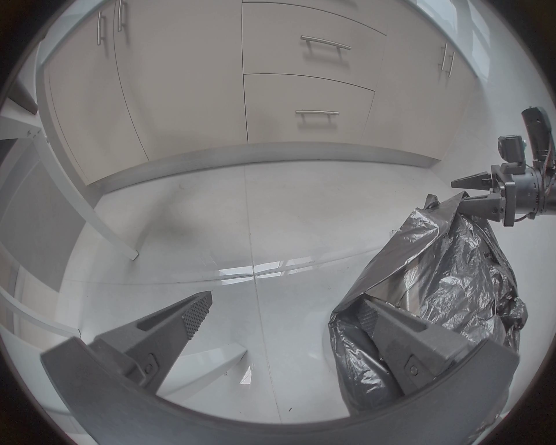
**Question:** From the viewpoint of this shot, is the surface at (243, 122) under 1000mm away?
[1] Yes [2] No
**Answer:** [1] Yes

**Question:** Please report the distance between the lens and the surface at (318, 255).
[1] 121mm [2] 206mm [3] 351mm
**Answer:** [3] 351mm

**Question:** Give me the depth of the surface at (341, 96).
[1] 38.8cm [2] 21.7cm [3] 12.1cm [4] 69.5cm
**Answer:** [1] 38.8cm

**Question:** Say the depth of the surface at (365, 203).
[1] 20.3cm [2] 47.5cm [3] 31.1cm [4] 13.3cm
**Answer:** [2] 47.5cm

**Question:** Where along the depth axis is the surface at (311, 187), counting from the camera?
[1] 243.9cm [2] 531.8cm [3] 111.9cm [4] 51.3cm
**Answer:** [4] 51.3cm

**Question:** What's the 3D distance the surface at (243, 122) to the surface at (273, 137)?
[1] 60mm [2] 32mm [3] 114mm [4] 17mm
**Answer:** [3] 114mm

